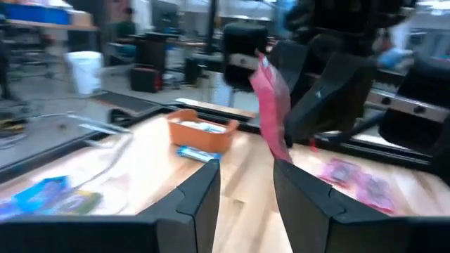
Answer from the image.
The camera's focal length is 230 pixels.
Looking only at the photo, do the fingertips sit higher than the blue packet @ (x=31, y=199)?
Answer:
Yes.
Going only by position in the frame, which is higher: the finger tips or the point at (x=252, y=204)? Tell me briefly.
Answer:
In the frame, the finger tips appear higher than the point at (x=252, y=204).
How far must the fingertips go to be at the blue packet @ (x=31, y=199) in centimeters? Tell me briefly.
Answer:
Looks like 35 cm.
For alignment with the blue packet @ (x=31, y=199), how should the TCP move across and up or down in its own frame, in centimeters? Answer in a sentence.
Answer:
You'd move 28 cm to the left and 14 cm down.
